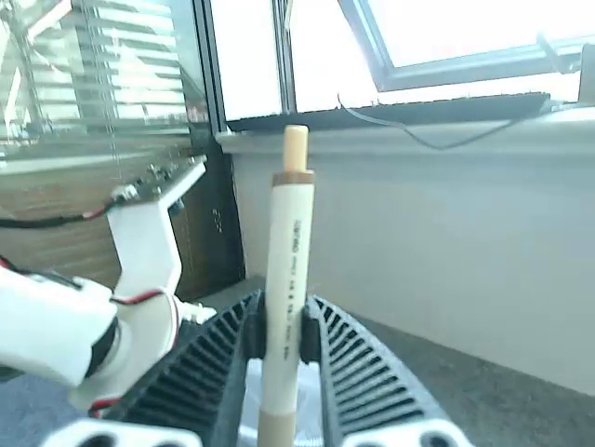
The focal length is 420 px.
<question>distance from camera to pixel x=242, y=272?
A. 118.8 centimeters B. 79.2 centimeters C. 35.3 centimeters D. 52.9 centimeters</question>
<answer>B.</answer>
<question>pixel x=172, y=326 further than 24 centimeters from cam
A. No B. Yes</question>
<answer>A.</answer>
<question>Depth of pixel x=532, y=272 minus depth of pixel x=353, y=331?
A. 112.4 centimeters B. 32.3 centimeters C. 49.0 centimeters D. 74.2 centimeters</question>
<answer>B.</answer>
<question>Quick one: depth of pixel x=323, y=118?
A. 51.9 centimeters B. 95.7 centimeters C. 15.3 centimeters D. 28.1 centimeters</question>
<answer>A.</answer>
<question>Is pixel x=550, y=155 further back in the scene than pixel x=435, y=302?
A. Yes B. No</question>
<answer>B.</answer>
